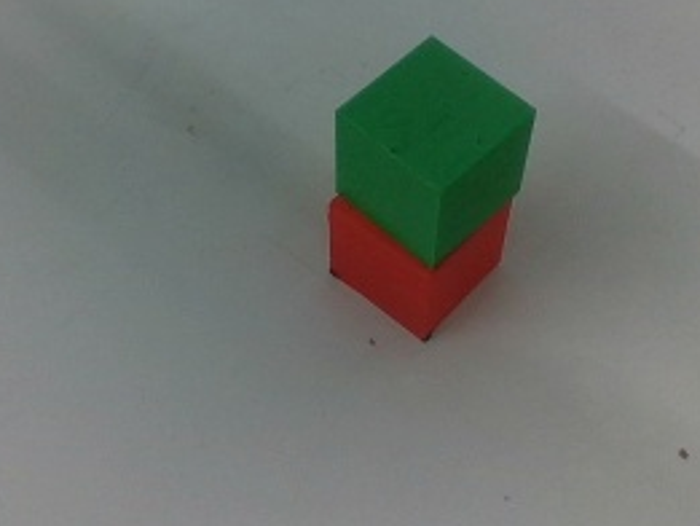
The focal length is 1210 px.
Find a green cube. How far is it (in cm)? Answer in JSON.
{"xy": [433, 143], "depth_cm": 40.6}
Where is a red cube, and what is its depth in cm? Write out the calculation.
Location: (411, 269)
Opposite edges: (332, 266), (490, 271)
Size in pixels = sqrt((490 - 332)^2 + (271 - 266)^2) = 158 px
Actual size: about 6.2 cm
Distance from the camera = focal length * actual size / size in pixels = 1210 * 6.2 / 158 = 47.5 cm
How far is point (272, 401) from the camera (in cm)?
46.2
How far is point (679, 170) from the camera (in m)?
0.52
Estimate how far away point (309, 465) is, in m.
0.45
